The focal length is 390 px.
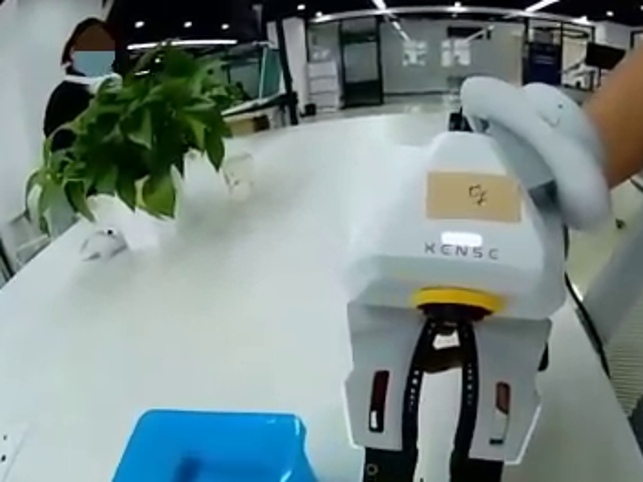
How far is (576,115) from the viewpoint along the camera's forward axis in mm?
92

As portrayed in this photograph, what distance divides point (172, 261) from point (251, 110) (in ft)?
4.47

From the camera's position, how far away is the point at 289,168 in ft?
3.15

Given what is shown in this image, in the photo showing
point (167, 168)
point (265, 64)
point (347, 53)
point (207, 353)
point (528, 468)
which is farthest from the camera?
point (347, 53)

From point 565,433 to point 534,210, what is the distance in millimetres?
199

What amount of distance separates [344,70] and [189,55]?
20.362 feet

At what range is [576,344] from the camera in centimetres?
26.8

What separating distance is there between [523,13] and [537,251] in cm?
669.7

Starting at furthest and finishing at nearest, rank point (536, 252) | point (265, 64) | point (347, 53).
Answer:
point (347, 53), point (265, 64), point (536, 252)

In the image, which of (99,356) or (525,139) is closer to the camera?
(525,139)

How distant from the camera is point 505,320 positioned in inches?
5.35

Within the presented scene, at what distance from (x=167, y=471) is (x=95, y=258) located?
610mm

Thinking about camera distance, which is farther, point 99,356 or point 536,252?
point 99,356

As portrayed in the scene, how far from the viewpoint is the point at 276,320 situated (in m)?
0.38

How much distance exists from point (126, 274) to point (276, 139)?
38.65 inches

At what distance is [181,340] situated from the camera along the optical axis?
1.265 feet

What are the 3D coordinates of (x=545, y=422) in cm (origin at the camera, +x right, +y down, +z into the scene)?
(15.0, 12.2, 20.9)

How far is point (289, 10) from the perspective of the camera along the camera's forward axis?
5.54 metres

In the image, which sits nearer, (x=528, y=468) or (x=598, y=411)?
(x=528, y=468)

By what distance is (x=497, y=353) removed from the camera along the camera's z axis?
0.14 metres

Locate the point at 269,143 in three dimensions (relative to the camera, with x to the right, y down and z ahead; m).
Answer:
(-0.204, -0.365, 1.410)

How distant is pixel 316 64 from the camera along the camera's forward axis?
6254 millimetres

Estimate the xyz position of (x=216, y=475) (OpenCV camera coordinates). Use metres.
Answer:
(-0.082, 0.154, 0.226)
